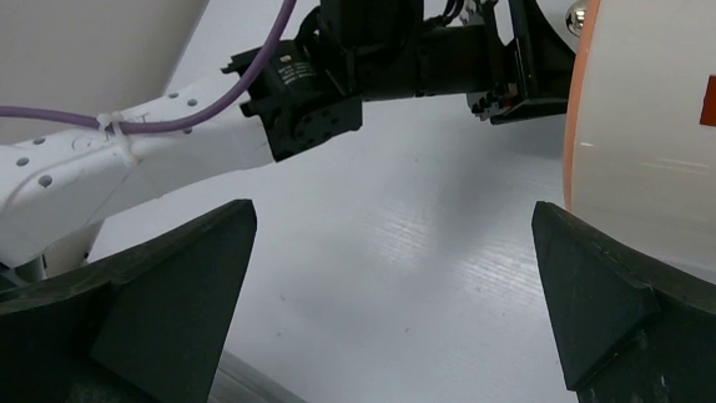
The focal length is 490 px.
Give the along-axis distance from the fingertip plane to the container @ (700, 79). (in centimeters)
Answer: Around 8cm to go.
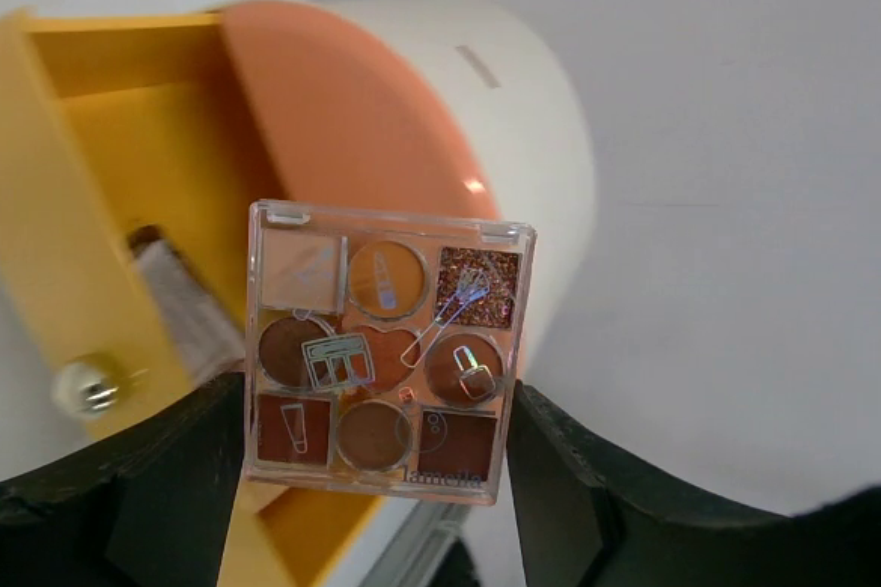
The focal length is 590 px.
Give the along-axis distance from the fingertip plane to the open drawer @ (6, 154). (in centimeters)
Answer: Around 7cm to go.
